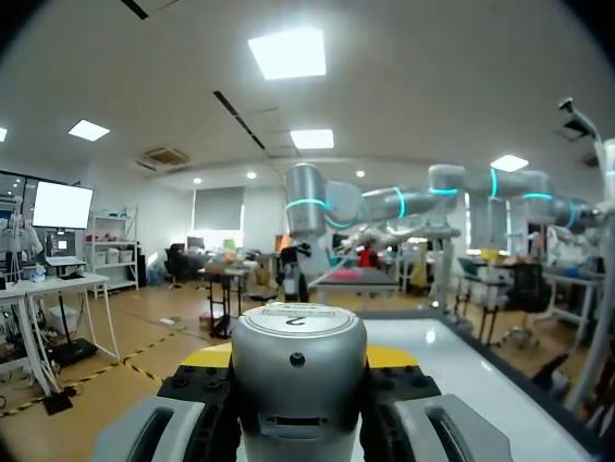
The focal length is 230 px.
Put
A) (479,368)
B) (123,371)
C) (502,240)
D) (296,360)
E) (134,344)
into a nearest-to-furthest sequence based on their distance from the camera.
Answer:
(296,360)
(479,368)
(123,371)
(134,344)
(502,240)

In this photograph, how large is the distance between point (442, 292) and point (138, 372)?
295.2cm

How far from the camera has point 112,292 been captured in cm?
306.4

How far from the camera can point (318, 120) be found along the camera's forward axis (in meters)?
2.832

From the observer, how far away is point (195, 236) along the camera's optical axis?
5.261 metres

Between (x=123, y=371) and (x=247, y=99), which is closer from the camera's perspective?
(x=123, y=371)

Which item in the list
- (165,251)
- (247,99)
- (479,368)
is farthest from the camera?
(165,251)

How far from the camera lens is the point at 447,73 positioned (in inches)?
59.93

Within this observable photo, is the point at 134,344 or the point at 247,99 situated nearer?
the point at 134,344

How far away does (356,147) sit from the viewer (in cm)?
365.6

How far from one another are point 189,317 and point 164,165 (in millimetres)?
3126

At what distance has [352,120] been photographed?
279.2cm

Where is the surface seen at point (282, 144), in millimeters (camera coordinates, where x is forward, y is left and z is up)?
(3617, 406, 1435)

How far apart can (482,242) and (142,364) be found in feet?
19.069

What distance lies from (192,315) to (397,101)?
377.4 centimetres

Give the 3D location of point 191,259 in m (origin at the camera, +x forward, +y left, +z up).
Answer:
(4.884, 2.720, -0.644)

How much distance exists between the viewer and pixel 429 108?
222.0 centimetres

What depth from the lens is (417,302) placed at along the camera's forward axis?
337.1cm

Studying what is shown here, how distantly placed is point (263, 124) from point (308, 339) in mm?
3285

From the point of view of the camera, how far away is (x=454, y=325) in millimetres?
656

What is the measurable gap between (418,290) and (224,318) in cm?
363.1

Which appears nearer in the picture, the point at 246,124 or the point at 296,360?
the point at 296,360

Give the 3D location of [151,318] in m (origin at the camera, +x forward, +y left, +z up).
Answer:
(2.358, 2.039, -1.113)
